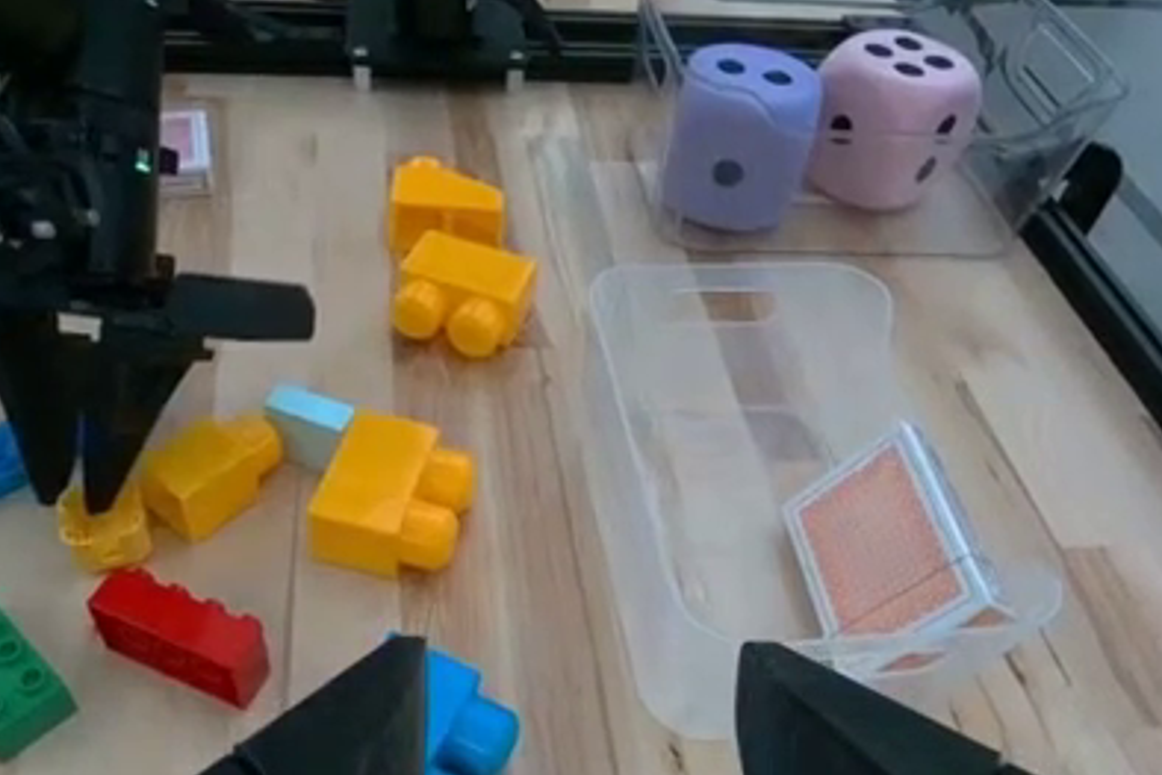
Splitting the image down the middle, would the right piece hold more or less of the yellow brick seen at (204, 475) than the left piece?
less
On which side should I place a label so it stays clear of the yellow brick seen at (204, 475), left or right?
right
